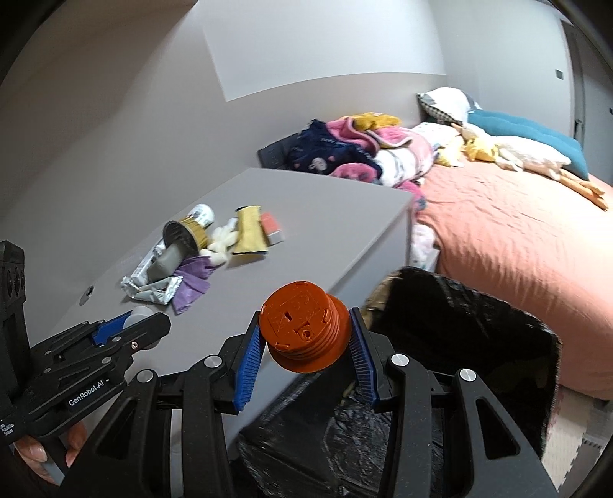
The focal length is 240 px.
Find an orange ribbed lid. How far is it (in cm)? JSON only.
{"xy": [305, 333], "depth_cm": 9.6}
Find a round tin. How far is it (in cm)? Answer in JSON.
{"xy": [184, 236], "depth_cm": 31.9}
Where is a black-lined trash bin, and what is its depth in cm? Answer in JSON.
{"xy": [460, 345], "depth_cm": 31.6}
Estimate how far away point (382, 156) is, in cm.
67.3
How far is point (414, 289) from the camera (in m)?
0.351
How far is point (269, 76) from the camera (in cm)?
56.3
